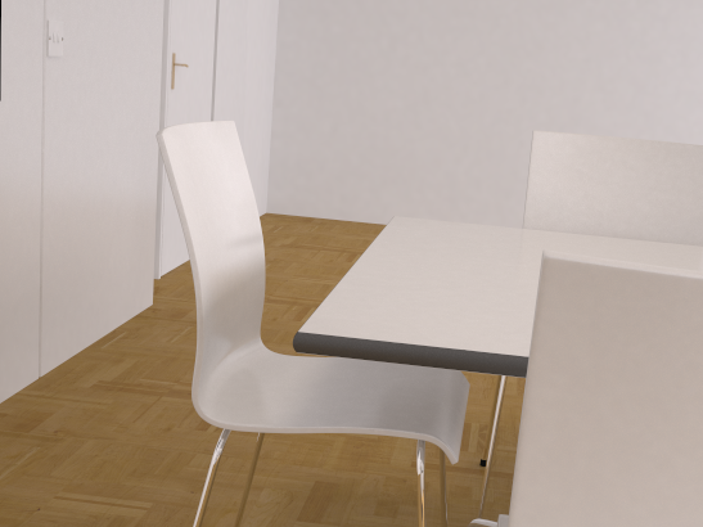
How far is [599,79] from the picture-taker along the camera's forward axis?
284 inches

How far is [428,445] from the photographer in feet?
10.7

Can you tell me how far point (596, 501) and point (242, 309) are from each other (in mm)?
1240

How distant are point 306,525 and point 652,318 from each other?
1783 mm

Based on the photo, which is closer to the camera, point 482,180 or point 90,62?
point 90,62

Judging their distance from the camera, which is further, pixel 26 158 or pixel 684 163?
pixel 26 158

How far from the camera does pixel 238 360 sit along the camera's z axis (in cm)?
225

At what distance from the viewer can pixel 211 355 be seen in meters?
2.09

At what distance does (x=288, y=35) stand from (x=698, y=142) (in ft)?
8.85

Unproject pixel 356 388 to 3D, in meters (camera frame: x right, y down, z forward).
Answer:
(0.01, 0.23, 2.11)

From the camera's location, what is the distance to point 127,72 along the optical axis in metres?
4.20

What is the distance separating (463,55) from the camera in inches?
287

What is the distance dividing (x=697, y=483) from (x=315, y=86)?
21.5 feet

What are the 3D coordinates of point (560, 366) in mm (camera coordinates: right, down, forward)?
(197, 97, 1064)

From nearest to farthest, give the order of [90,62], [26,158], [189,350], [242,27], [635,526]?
[635,526] → [26,158] → [90,62] → [189,350] → [242,27]

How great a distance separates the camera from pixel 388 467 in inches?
121

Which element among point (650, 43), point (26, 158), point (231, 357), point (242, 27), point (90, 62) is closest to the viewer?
point (231, 357)

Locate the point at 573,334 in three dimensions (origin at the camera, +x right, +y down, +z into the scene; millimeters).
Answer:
(205, 66, 1042)

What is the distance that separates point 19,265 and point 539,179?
1.55 m

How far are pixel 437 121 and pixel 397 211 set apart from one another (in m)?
0.64

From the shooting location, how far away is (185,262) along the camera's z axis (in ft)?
18.7

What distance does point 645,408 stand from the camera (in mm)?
1053

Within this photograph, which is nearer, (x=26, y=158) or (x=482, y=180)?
(x=26, y=158)
